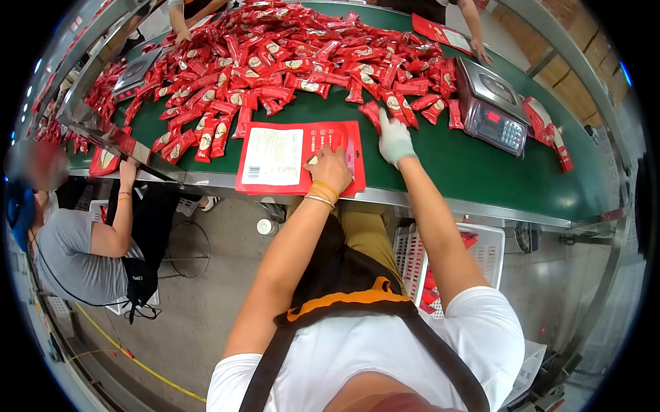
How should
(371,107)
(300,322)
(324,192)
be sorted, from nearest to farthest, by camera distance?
1. (300,322)
2. (324,192)
3. (371,107)

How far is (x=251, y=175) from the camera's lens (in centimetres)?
49.9

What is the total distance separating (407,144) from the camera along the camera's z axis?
0.467m

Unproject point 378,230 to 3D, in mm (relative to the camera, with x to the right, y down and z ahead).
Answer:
(147, 73, 610)

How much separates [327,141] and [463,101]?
19.56 inches

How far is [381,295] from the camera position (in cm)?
31.2

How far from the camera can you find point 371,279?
479 mm

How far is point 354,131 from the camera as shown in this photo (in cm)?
53.5

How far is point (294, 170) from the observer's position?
0.521 meters

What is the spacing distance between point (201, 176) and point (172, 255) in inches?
38.31

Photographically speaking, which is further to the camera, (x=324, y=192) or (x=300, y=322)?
(x=324, y=192)

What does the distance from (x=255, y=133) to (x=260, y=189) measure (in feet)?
0.532

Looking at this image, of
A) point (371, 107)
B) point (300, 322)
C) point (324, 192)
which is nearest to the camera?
point (300, 322)

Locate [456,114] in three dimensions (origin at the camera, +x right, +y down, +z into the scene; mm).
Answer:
(415, -299, 550)

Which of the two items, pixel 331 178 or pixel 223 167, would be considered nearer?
pixel 331 178

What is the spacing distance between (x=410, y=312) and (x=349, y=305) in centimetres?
9.2

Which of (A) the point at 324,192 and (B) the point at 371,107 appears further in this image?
(B) the point at 371,107

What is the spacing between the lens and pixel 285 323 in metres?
0.271

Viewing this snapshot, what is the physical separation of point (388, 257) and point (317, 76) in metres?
0.558

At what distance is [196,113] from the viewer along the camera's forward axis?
1.744ft

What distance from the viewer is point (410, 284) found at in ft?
2.660

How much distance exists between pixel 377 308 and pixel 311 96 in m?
0.582

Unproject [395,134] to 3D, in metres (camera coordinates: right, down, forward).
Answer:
(0.158, -0.171, 0.468)
